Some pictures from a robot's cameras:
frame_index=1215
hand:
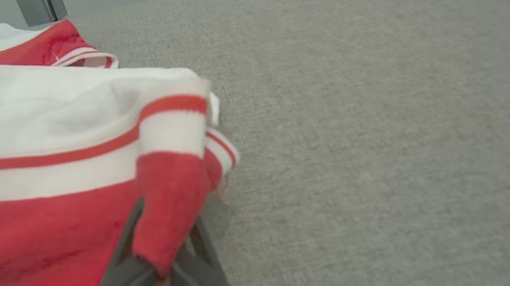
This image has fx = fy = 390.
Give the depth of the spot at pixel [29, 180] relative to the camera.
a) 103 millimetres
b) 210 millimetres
a)
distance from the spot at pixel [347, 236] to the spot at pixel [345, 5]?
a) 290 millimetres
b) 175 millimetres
b)
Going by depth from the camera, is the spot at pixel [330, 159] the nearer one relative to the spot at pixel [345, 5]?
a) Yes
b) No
a)
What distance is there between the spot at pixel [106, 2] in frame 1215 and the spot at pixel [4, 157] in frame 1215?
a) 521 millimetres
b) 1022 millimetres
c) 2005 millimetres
a)
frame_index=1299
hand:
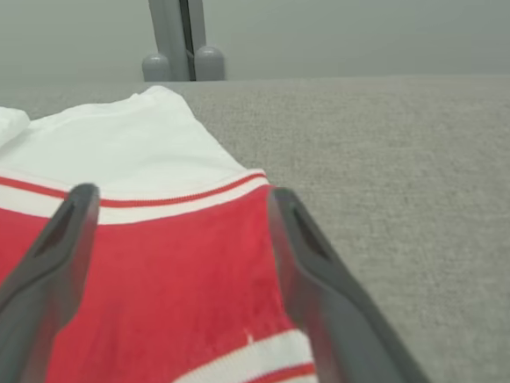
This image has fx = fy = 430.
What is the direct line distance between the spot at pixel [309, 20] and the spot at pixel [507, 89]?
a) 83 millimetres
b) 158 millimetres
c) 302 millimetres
c)
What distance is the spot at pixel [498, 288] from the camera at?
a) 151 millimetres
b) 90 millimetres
a)
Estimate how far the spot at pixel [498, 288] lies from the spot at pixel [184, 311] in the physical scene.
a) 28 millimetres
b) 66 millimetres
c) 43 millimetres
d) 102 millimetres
d)
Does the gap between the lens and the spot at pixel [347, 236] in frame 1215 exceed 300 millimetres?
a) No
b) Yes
a)
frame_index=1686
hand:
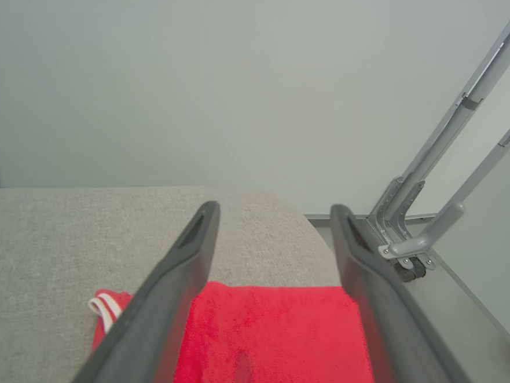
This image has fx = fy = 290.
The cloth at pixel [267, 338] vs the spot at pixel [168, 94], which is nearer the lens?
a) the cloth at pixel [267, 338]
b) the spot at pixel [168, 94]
a)
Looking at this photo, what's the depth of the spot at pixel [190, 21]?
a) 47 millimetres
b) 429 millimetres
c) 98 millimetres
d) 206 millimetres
b)
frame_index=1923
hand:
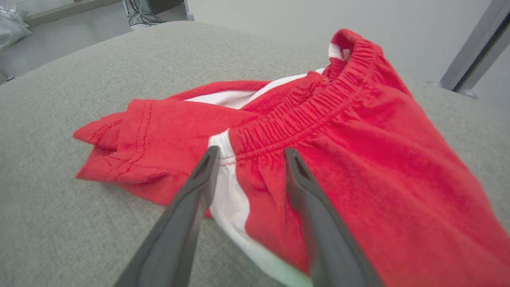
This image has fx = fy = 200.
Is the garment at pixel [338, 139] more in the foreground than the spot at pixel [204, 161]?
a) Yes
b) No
b)
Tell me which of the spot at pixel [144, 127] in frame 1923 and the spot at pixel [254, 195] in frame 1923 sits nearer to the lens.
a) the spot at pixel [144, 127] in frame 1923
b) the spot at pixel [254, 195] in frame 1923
b)
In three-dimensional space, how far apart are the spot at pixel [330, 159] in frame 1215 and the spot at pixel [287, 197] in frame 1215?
26 millimetres.
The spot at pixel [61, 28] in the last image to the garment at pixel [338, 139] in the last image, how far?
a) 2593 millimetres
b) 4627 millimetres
a)
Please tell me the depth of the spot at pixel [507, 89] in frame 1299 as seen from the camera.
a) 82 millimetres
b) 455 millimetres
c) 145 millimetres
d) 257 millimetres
d)
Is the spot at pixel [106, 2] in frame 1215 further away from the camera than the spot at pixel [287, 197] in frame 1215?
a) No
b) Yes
b)
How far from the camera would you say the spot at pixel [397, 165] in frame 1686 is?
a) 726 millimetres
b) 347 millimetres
a)
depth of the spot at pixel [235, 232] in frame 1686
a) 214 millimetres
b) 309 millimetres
b)
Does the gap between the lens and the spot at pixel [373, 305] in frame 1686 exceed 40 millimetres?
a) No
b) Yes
b)
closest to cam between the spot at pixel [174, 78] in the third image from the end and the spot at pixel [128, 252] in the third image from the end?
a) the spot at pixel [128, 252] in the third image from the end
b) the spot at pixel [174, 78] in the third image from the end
a)
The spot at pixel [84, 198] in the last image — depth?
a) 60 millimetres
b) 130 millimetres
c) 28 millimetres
b)
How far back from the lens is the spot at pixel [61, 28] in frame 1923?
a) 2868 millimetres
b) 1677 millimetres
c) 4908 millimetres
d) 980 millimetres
b)
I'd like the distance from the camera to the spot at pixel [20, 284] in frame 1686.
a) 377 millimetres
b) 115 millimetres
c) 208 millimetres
c)
